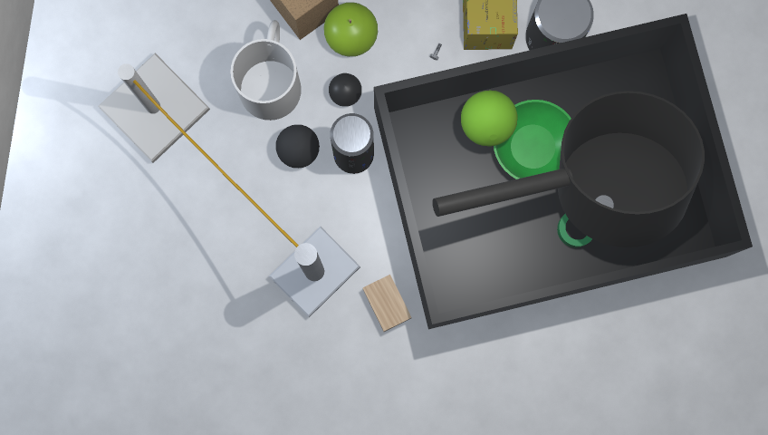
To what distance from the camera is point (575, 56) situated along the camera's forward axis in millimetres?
1629

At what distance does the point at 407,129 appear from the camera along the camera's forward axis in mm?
1687

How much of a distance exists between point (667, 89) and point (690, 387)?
39.2 centimetres

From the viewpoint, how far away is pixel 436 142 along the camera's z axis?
1.685 meters

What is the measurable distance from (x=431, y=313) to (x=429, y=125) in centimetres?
28.0

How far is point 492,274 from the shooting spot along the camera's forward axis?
5.450 ft

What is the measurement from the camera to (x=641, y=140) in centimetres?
164.2

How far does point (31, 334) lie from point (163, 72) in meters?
0.382

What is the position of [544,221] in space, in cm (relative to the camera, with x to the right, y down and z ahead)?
(21.0, 0.5, 167.1)

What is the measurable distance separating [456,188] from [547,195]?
4.73 inches

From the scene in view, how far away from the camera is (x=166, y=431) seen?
1634 mm

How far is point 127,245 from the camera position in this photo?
5.470 ft

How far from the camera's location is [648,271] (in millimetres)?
1545

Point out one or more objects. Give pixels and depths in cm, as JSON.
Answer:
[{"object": "can", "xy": [352, 143], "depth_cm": 155.1}, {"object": "ball", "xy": [297, 146], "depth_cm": 162.9}]

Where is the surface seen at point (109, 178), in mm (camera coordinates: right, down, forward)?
(-361, -51, 1679)
